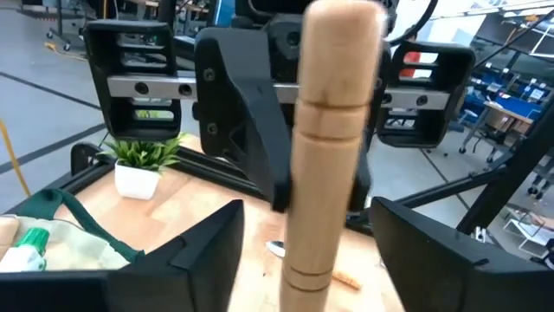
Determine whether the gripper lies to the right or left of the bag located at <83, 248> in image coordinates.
right

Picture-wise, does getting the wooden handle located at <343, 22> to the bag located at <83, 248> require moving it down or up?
down

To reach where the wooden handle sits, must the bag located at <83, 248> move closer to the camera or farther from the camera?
closer

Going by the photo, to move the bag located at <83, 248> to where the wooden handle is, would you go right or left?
right

